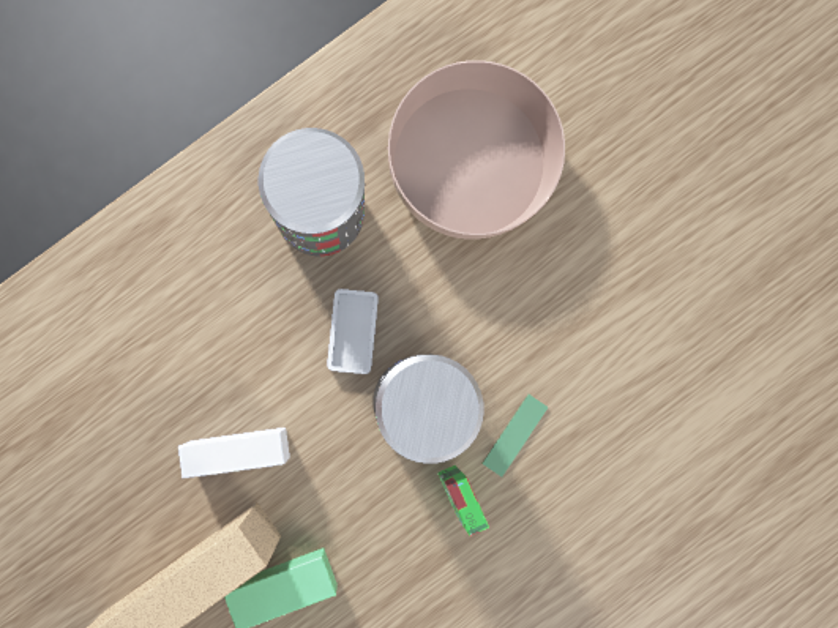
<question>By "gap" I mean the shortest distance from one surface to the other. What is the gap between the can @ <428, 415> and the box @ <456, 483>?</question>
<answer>around 23mm</answer>
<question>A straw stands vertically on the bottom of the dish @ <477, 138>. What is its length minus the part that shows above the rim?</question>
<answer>around 40mm</answer>
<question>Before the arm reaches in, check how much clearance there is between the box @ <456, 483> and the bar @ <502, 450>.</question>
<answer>around 21mm</answer>
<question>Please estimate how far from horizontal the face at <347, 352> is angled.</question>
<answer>around 0 degrees</answer>
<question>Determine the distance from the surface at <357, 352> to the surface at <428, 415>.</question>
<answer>around 126mm</answer>
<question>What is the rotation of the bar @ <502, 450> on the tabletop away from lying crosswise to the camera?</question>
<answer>around 56 degrees</answer>
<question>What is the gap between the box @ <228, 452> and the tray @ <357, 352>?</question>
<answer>around 61mm</answer>
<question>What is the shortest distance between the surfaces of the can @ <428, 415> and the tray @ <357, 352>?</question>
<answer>around 10mm</answer>
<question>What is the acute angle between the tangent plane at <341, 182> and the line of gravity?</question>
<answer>around 90 degrees</answer>
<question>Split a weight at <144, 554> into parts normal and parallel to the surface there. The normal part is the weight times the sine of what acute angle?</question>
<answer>around 90 degrees</answer>
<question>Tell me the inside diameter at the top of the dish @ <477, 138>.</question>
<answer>around 135mm</answer>
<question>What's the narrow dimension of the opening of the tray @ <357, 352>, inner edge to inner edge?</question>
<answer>around 29mm</answer>
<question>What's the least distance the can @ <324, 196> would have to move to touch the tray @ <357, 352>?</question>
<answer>around 30mm</answer>
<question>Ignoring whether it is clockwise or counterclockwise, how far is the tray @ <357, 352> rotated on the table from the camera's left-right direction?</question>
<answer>around 84 degrees</answer>
